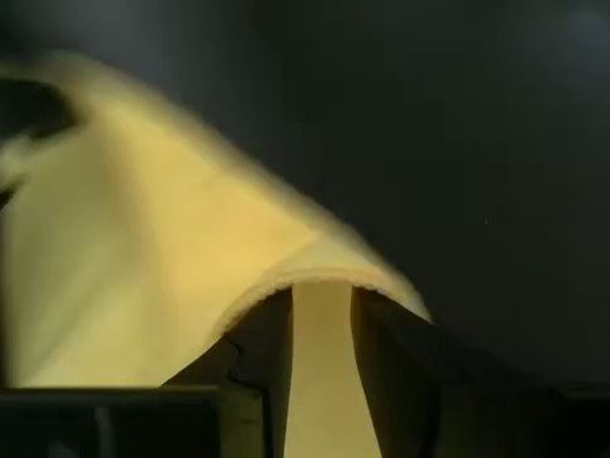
From the lens, pixel 210,361 is about 6.4 cm away.
In camera coordinates, pixel 540,220 has a depth of 15.1 cm.
Seen from the camera, pixel 282,160 lies at a depth of 16.8 cm.
The vector from pixel 210,361 to pixel 282,160 has a length of 11.5 cm.
